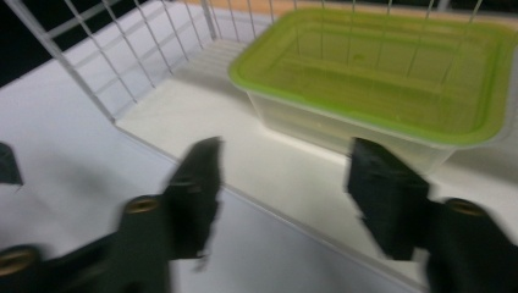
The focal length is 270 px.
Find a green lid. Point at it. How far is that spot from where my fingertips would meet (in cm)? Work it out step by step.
Where the fingertips would meet: at (279, 161), depth ≈ 11.2 cm
Green lid: at (402, 75), depth ≈ 22.1 cm
Forward = object depth - fingertip depth = 22.1 - 11.2 = 10.9 cm
Right of the fingertips ≈ 11.1 cm
Down from the fingertips ≈ -6.6 cm
Straight-line distance = √(forward² + right² + down²) = √(10.9² + 11.1² + (-6.6)²) = 16.9 cm
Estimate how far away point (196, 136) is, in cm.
21.6
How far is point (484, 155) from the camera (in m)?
0.164
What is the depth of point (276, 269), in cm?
15.5
